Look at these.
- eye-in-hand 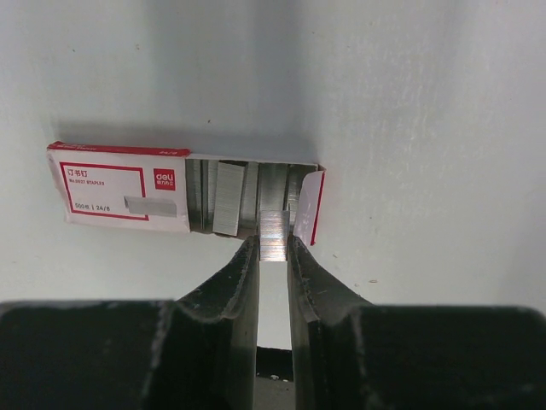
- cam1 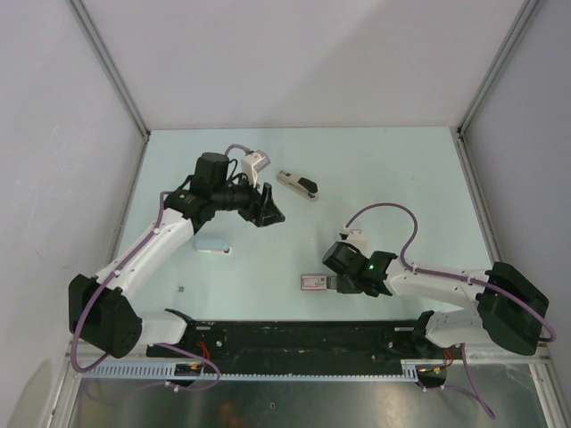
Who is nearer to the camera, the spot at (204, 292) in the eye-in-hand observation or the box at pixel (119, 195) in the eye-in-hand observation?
the spot at (204, 292) in the eye-in-hand observation
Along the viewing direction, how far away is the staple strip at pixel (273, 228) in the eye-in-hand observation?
5.6 inches
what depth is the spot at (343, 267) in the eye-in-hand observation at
6.6 inches
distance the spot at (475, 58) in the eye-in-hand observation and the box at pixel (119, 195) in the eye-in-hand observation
6.2 inches
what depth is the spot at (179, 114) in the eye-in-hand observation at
5.7 inches
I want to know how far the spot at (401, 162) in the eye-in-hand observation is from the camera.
5.6 inches
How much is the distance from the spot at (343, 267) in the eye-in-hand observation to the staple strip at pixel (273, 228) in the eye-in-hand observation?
1.9 inches
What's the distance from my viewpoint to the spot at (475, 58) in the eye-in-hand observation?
4.8 inches
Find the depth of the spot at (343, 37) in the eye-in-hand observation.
4.9 inches
